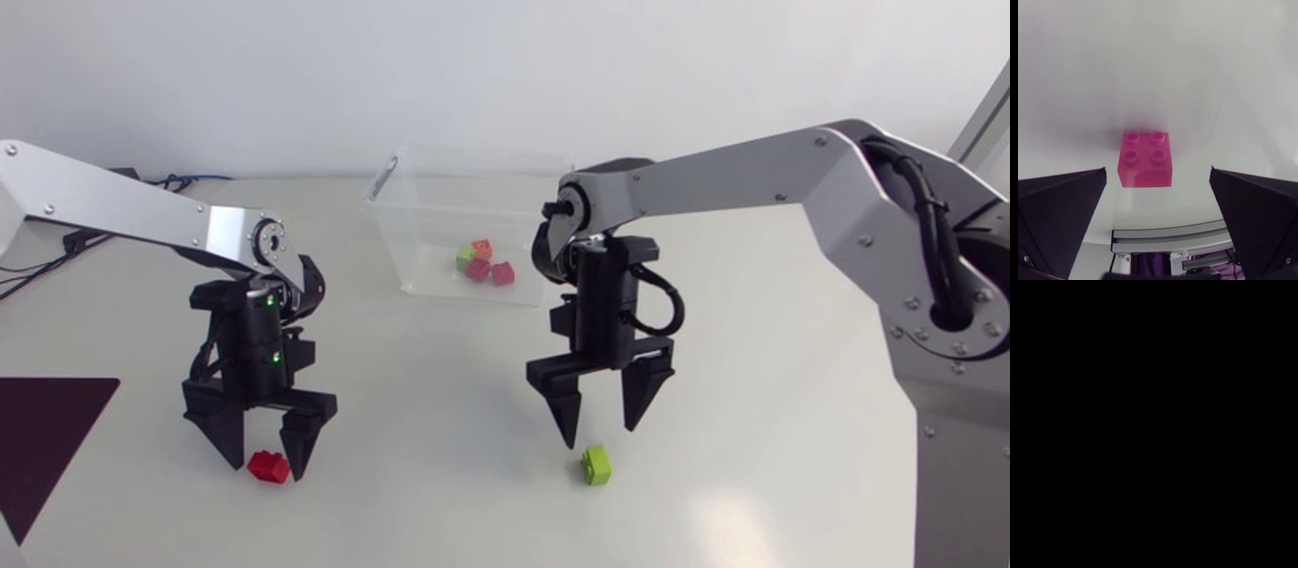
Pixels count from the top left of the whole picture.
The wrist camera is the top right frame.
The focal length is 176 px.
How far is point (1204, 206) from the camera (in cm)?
19.7
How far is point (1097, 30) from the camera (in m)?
0.078
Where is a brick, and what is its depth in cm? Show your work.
Position in the image: (1145, 158)
Edges: (1119, 159), (1170, 159)
Span in pixels = 1170 − 1119 = 51 px
Real span ≈ 3.0 cm
Distance = focal length × real span / span in pixels = 176 × 3.0 / 51 = 10.4 cm
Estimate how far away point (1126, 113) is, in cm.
11.0
